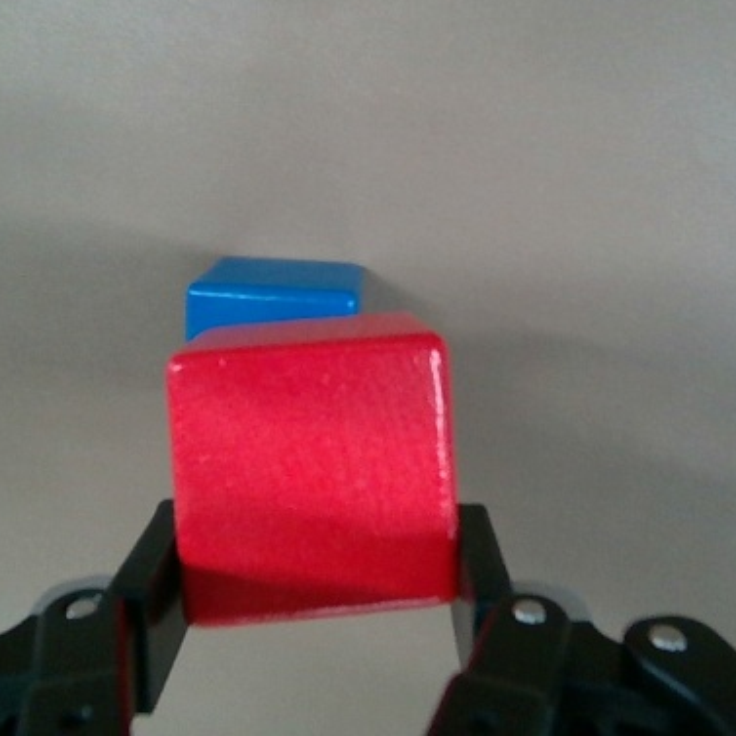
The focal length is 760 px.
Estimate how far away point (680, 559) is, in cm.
28.1
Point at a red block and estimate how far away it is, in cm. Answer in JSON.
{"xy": [315, 475], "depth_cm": 13.4}
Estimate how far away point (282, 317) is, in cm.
21.5
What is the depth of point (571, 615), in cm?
11.6
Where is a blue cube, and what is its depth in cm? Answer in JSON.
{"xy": [272, 295], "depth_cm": 21.4}
